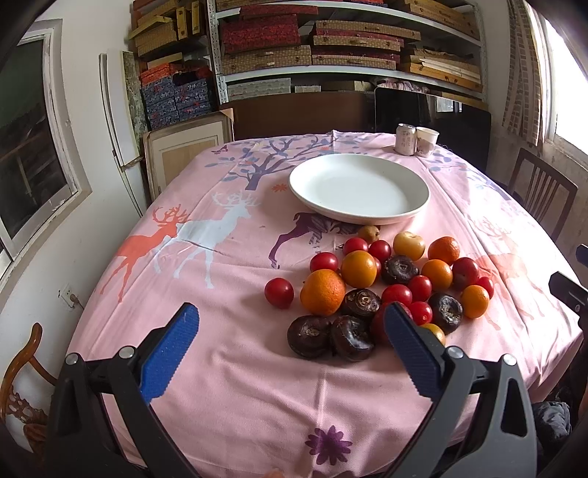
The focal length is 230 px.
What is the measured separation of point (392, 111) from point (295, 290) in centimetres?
131.9

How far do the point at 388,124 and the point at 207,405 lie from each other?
145.7cm

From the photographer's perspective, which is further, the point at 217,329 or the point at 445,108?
the point at 445,108

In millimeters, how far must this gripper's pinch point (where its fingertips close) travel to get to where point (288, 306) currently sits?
103

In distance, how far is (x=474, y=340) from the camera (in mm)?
158

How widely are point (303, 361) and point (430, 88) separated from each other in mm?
1797

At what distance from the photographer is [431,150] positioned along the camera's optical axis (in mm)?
551

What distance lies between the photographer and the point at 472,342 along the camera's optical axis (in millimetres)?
157

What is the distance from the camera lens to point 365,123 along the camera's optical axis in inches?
47.78

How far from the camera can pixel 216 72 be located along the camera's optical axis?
1.042 meters

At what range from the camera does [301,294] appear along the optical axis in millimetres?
209

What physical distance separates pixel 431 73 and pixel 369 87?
456mm

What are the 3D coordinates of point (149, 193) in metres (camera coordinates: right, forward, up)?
(-1.054, 1.422, 0.364)

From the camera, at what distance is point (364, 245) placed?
0.862 ft

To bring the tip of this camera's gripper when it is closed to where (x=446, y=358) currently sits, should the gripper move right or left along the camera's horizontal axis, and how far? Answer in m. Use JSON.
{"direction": "right", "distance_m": 0.056}

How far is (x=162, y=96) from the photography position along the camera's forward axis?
3.753 feet

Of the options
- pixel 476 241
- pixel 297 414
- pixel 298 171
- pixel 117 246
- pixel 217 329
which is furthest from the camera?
pixel 117 246

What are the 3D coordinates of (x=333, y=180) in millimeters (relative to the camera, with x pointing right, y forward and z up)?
(86, 442, 126)

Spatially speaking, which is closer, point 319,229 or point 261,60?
point 319,229

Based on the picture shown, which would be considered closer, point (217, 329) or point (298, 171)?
point (217, 329)

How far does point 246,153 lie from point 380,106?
37.19 inches

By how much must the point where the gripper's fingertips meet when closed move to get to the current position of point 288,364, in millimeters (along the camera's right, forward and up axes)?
(-2, 48, -72)

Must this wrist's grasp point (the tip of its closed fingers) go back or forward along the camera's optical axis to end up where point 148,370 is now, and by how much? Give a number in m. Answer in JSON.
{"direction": "back", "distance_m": 0.073}

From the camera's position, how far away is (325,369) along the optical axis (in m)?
0.168

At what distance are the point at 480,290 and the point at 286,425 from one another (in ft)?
0.757

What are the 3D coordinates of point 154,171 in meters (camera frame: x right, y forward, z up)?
(-0.931, 1.284, 0.482)

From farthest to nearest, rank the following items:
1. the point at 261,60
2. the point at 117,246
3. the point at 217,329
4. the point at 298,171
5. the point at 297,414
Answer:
the point at 117,246
the point at 261,60
the point at 298,171
the point at 217,329
the point at 297,414
